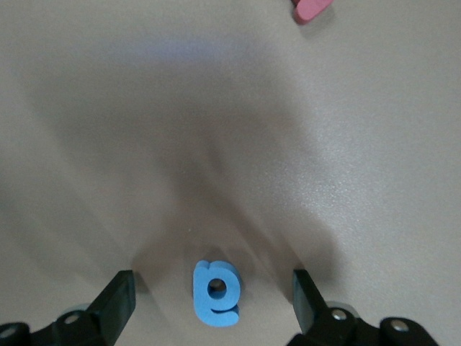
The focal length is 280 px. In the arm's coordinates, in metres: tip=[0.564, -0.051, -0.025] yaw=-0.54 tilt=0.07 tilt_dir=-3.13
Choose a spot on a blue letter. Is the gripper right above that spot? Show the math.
Blue letter: at (217, 309)
Spot straight below the gripper: (213, 275)
Gap right in the image ≈ 0.005 m
Gap up in the image ≈ -0.003 m
Image right, in the arm's axes = (cos(yaw), sin(yaw)) = (cos(-0.54), sin(-0.54)) = (0.858, -0.514)
Image up, in the arm's axes = (-sin(yaw), cos(yaw)) = (0.514, 0.858)
Move = gap right · image right + gap up · image up = 0.005 · (0.858, -0.514) + (-0.003) · (0.514, 0.858) = (0.003, -0.005) m
Target = tip + move = (0.564, -0.051) + (0.003, -0.005) = (0.567, -0.056) m
Distance to move = √(0.003² + (-0.005)²) = 0.006 m
Lined up (within 0.02 m)? 0.006 < 0.02, so yes
